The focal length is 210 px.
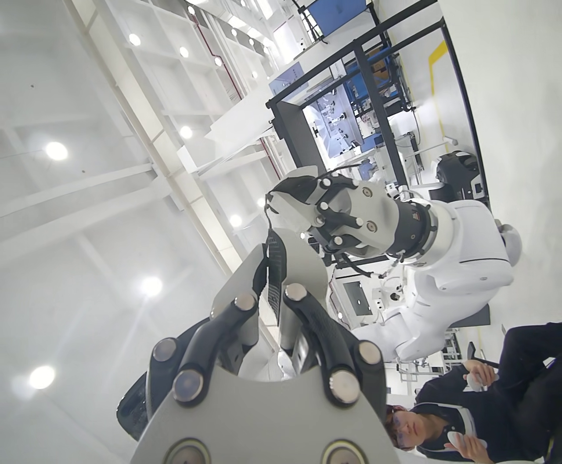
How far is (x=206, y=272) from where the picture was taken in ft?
10.712

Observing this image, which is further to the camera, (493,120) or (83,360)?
(83,360)

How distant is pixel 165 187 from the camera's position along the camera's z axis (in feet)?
9.901

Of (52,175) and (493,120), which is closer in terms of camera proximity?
(493,120)

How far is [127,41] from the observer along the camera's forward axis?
272.8cm

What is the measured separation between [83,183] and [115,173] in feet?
1.179

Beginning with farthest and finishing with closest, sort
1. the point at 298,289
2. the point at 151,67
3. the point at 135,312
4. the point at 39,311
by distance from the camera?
the point at 151,67 → the point at 135,312 → the point at 39,311 → the point at 298,289

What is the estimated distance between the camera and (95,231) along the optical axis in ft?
7.992

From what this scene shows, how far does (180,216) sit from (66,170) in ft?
4.626

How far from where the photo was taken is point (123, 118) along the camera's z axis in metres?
2.910

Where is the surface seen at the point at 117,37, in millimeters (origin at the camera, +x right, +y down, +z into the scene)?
(-2089, -2591, 2590)

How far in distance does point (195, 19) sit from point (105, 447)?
6.533 meters

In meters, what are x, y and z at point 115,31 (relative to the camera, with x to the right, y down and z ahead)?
(-2.122, -2.673, 2.575)

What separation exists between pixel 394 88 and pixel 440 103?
130.2 cm

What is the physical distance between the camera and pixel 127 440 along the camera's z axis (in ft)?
7.028

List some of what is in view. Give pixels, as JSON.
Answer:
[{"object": "zip tie", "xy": [268, 219]}]

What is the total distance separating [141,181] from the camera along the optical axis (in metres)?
2.946

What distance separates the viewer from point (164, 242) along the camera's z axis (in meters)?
2.939
